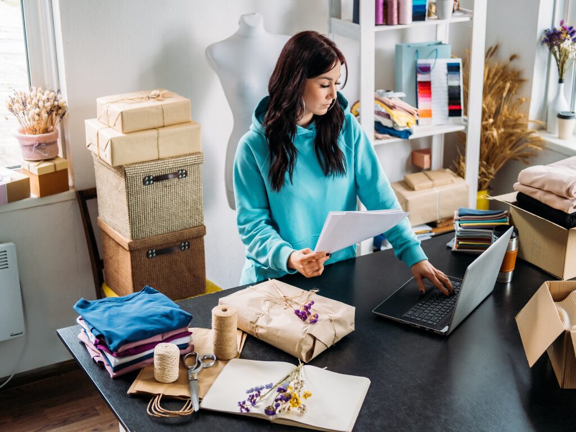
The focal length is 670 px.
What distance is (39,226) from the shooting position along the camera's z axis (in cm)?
297

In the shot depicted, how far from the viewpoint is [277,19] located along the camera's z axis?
10.9 feet

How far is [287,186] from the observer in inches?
85.9

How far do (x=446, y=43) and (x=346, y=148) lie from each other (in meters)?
1.92

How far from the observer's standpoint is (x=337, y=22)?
3406 millimetres

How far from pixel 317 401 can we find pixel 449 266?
863 mm

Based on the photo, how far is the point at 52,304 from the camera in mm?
3092

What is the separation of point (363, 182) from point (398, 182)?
1.61m

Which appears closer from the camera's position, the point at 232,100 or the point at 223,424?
the point at 223,424

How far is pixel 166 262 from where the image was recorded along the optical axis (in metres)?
2.87

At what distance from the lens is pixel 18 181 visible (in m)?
2.82

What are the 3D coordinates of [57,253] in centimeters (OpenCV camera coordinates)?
(-105, 17, 305)

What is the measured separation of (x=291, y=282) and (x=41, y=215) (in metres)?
1.45

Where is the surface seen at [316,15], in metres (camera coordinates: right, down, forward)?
(0.14, -1.02, 3.43)

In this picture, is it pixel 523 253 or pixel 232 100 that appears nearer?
pixel 523 253

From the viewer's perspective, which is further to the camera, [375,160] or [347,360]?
[375,160]

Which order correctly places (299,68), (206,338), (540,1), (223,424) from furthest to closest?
(540,1), (299,68), (206,338), (223,424)

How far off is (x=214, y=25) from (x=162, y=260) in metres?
1.14

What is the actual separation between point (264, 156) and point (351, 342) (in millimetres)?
711

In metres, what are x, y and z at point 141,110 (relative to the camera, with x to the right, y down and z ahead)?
(-0.57, -0.41, 2.62)

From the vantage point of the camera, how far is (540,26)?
3.70 m

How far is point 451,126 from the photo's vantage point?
12.1 feet

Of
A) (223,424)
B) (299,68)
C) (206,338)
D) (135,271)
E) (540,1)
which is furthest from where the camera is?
(540,1)
